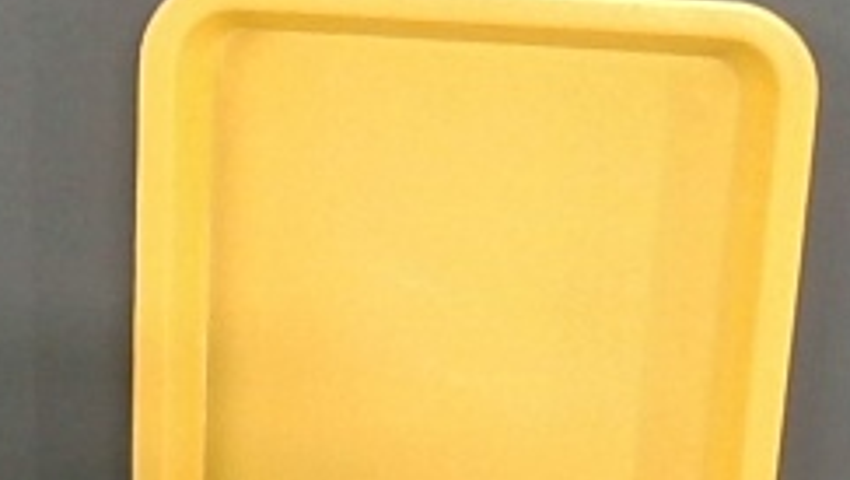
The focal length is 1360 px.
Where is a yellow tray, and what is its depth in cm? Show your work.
Location: (470, 236)
Edges: (139, 358), (781, 396)
Apparent size = √((781 - 139)² + (396 - 358)²) = 643 px
Real size ≈ 26.1 cm
Distance = focal length · real size / apparent size = 1360 · 26.1 / 643 = 55.2 cm
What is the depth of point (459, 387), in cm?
57.8
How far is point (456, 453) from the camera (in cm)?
58.4
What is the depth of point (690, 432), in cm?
57.8
